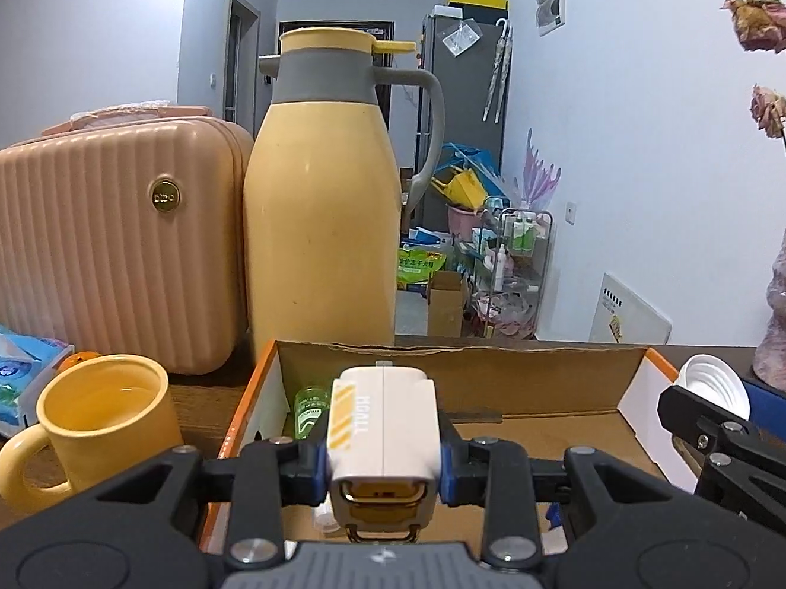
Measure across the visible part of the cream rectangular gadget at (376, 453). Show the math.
Real size ≈ 3.0 cm
Edges: (327, 453), (439, 453)
Size in the image = 439 − 327 = 112 px
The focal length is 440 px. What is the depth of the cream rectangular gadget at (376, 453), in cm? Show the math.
Distance = focal length × real size ÷ size in the image = 440 × 3.0 ÷ 112 = 11.8 cm
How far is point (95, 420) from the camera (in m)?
0.268
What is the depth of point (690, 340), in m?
0.915
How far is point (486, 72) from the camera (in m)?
2.527
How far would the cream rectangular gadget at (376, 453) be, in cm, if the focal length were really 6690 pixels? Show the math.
Distance = focal length × real size ÷ size in the image = 6690 × 3.0 ÷ 112 = 179.2 cm
